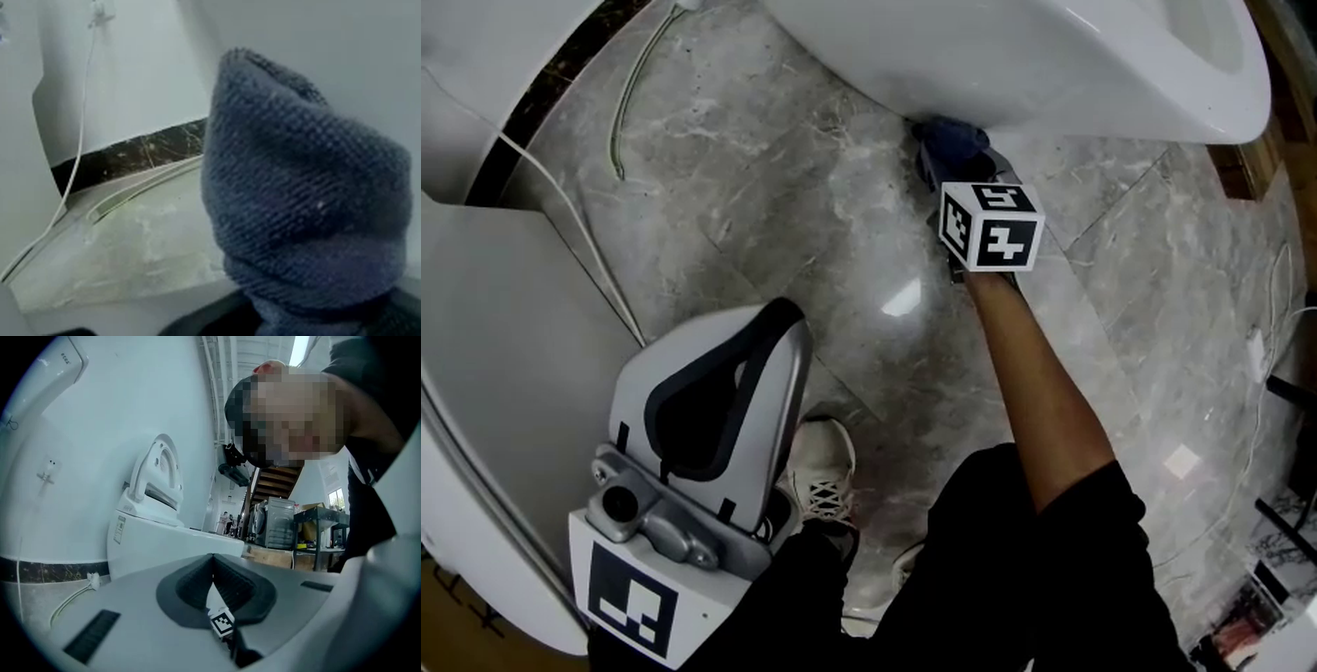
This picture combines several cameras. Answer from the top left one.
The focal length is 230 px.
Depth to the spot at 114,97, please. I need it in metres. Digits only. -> 0.631
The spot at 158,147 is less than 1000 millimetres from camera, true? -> Yep.
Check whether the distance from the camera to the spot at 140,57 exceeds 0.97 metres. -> Nope.
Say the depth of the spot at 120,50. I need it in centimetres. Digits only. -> 58.8
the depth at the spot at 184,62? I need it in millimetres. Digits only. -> 573
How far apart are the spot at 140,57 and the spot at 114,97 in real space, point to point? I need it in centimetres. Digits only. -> 12.1
